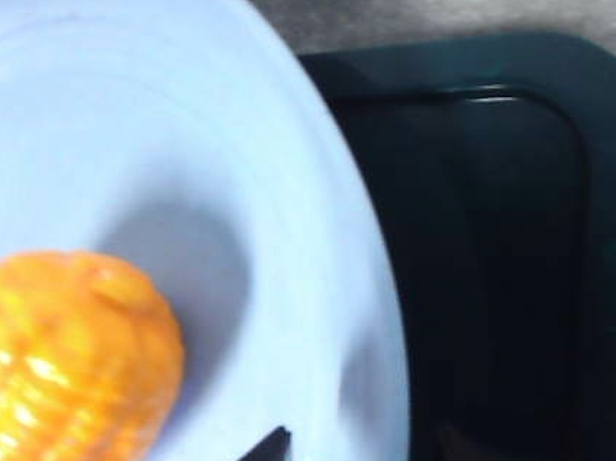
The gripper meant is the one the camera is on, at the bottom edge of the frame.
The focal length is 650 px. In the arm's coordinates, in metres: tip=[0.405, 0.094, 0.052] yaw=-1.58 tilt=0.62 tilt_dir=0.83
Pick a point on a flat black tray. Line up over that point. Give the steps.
Flat black tray: pixel (523, 277)
Spot straight below the gripper: (366, 446)
Offset right in the picture ≈ 0.026 m
Offset up in the picture ≈ 0.032 m
Picture right, in the arm's axes = (cos(yaw), sin(yaw)) = (cos(-1.58), sin(-1.58)) = (-0.009, -1.000)
Picture up, in the arm's axes = (-sin(yaw), cos(yaw)) = (1.000, -0.009)
Move = offset right × picture right + offset up × picture up = 0.026 × (-0.009, -1.000) + 0.032 × (1.000, -0.009) = (0.032, -0.026) m
Goal = tip + move = (0.405, 0.094) + (0.032, -0.026) = (0.437, 0.068) m
Distance to move = √(0.032² + (-0.026)²) = 0.041 m
Already lined up (within 0.02 m)? 0.041 ≥ 0.02, so no
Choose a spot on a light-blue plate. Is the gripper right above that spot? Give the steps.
Light-blue plate: pixel (105, 118)
Spot straight below the gripper: (366, 446)
Offset right in the picture ≈ -0.078 m
Offset up in the picture ≈ 0.073 m
Picture right, in the arm's axes = (cos(yaw), sin(yaw)) = (cos(-1.58), sin(-1.58)) = (-0.009, -1.000)
Picture up, in the arm's axes = (-sin(yaw), cos(yaw)) = (1.000, -0.009)
Move = offset right × picture right + offset up × picture up = -0.078 × (-0.009, -1.000) + 0.073 × (1.000, -0.009) = (0.074, 0.077) m
Goal = tip + move = (0.405, 0.094) + (0.074, 0.077) = (0.479, 0.171) m
Distance to move = √(0.074² + 0.077²) = 0.107 m
Lined up (within 0.02 m)? 0.107 ≥ 0.02, so no
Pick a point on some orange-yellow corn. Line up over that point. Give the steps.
Orange-yellow corn: pixel (18, 424)
Spot straight below the gripper: (366, 446)
Offset right in the picture ≈ -0.060 m
Offset up in the picture ≈ 0.002 m
Picture right, in the arm's axes = (cos(yaw), sin(yaw)) = (cos(-1.58), sin(-1.58)) = (-0.009, -1.000)
Picture up, in the arm's axes = (-sin(yaw), cos(yaw)) = (1.000, -0.009)
Move = offset right × picture right + offset up × picture up = -0.060 × (-0.009, -1.000) + 0.002 × (1.000, -0.009) = (0.003, 0.060) m
Goal = tip + move = (0.405, 0.094) + (0.003, 0.060) = (0.408, 0.154) m
Distance to move = √(0.003² + 0.060²) = 0.060 m
Already lined up (within 0.02 m)? 0.060 ≥ 0.02, so no
